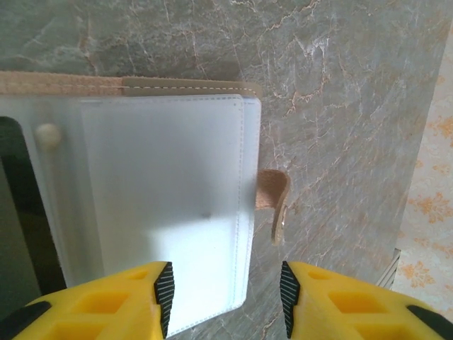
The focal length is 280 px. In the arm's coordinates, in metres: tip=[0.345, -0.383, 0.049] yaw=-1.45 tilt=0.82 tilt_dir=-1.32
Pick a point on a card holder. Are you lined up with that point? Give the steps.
Card holder: at (150, 177)
Spot straight below the gripper: (189, 249)
Error right in the picture ≈ -0.011 m
Error up in the picture ≈ 0.033 m
Picture right, in the arm's axes = (cos(yaw), sin(yaw)) = (cos(-1.45), sin(-1.45)) = (0.121, -0.993)
Picture up, in the arm's axes = (-sin(yaw), cos(yaw)) = (0.993, 0.121)
Move = error right × picture right + error up × picture up = -0.011 × (0.121, -0.993) + 0.033 × (0.993, 0.121) = (0.031, 0.015) m
Goal = tip + move = (0.345, -0.383) + (0.031, 0.015) = (0.376, -0.368) m
Distance to move = √(0.031² + 0.015²) = 0.034 m
Lined up (within 0.02 m)? 0.034 ≥ 0.02, so no
